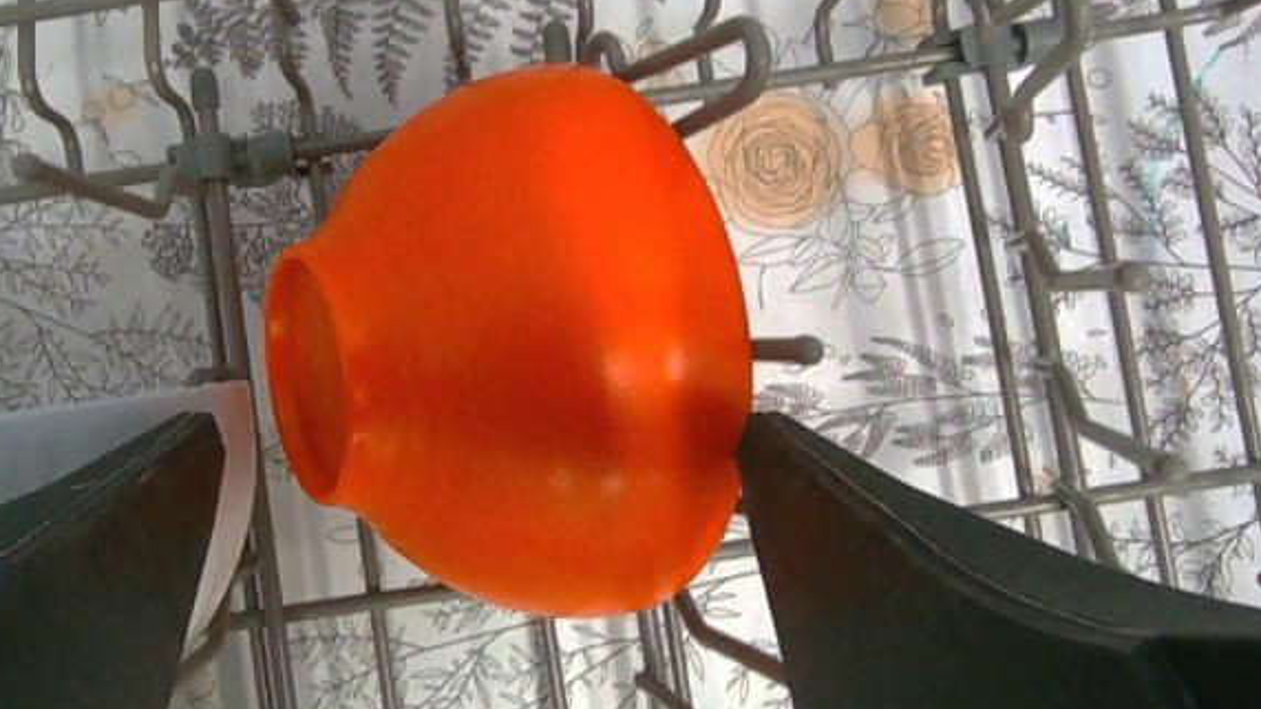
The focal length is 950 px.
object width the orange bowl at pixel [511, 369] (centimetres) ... 8.6
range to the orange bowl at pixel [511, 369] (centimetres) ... 14.6
